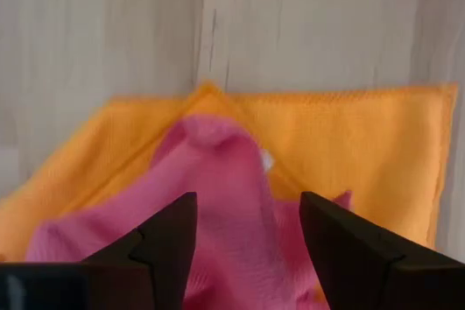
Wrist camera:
Operator: Find how much the pink towel @ [210, 223] is above or below the end effector axis, per the wrist camera.
Robot: 0.009 m down in the wrist view.
Operator: Estimate the distance between the camera and the pink towel @ [210, 223].
Robot: Depth: 0.111 m.
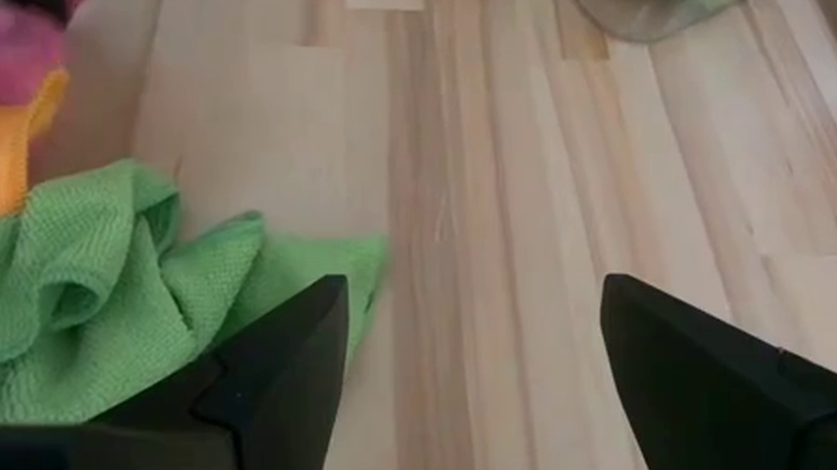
Operator: Find how much the green towel @ [58, 303] is above or below the end effector axis, per the wrist camera.
Robot: 0.039 m down in the wrist view.
Operator: Estimate the distance between the camera and the green towel @ [58, 303].
Robot: Depth: 0.182 m.
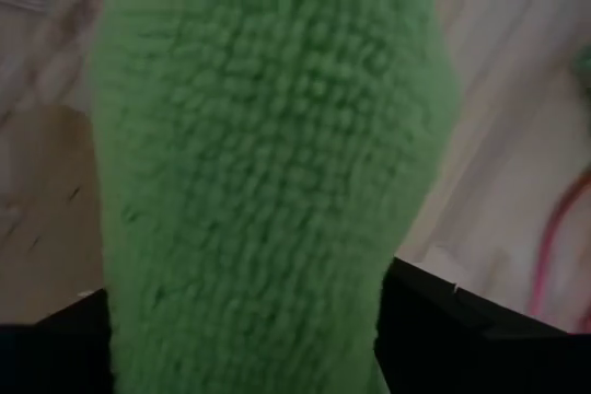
Operator: Find how much the green towel @ [254, 164] is above or below the end effector axis, per the wrist camera.
Robot: 0.041 m up in the wrist view.
Operator: Estimate the distance between the camera and the green towel @ [254, 164].
Robot: Depth: 0.059 m.
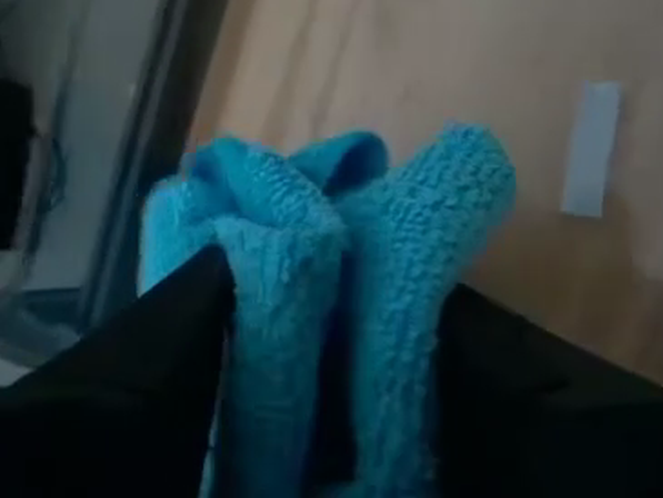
Operator: Estimate the distance between the camera and the bunched blue towel @ [336, 284].
Robot: Depth: 0.084 m.
